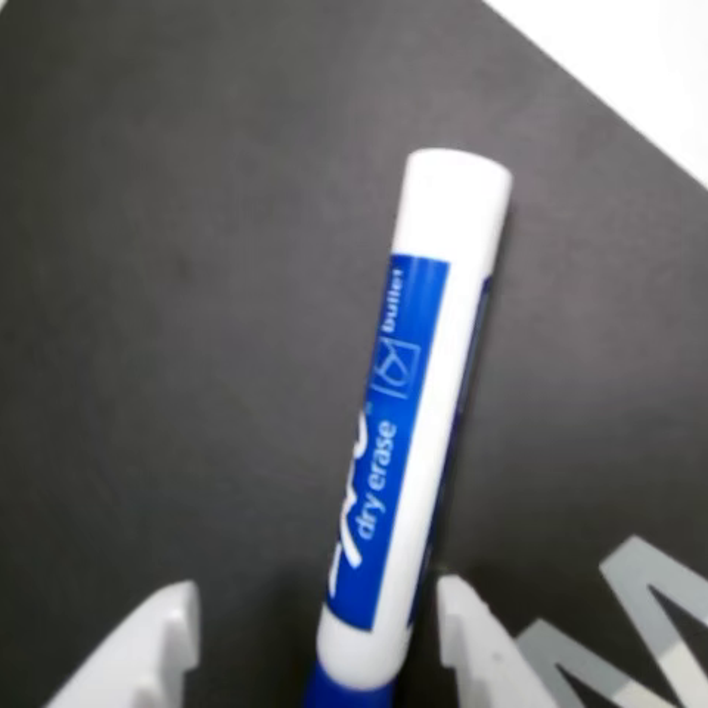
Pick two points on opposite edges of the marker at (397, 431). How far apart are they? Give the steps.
Physical span ≈ 1.6 cm
Edge pixels: (359, 425), (452, 442)
Apparent span = √((452 - 359)² + (442 - 425)²) = 95 px
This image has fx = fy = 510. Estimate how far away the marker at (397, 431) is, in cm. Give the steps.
Distance = focal length × physical span / apparent span = 510 × 1.6 / 95 = 8.6 cm
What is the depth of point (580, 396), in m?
0.091
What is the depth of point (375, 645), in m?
0.084
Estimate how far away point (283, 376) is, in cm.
10.1
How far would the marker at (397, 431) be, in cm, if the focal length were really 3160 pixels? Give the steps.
Distance = focal length × physical span / apparent span = 3160 × 1.6 / 95 = 53.2 cm
